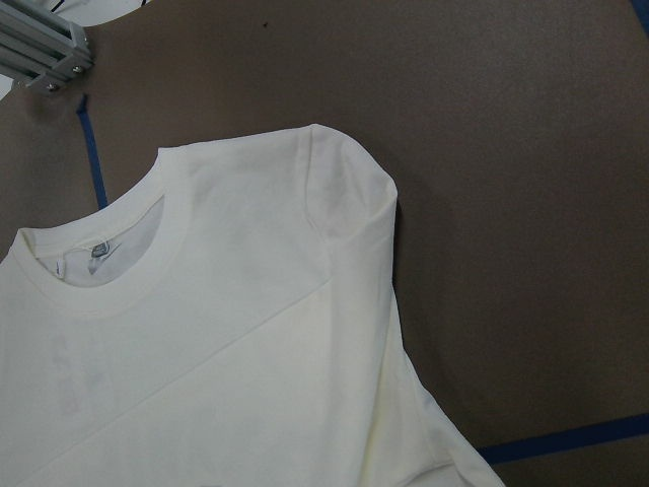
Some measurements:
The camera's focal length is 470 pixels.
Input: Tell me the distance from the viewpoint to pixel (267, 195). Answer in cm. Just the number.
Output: 34
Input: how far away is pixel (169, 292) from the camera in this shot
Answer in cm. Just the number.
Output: 36
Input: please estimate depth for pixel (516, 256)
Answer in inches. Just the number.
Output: 11
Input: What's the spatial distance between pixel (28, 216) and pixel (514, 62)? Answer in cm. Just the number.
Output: 42
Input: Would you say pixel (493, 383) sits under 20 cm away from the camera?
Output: No
